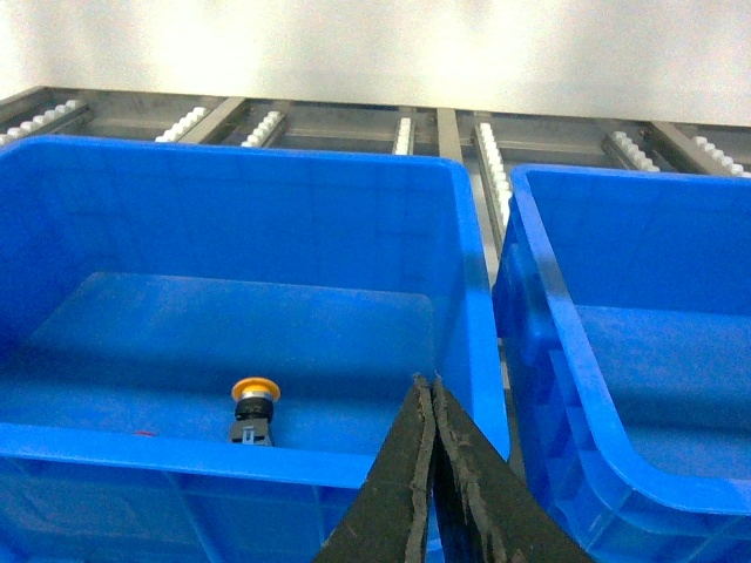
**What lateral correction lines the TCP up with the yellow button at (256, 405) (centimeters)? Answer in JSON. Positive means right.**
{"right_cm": -11.6}

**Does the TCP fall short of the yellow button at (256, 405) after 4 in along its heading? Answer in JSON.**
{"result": true}

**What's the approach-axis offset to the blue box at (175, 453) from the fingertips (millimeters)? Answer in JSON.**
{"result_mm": 55}

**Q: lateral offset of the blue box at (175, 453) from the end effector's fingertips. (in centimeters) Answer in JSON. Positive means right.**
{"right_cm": -9.6}

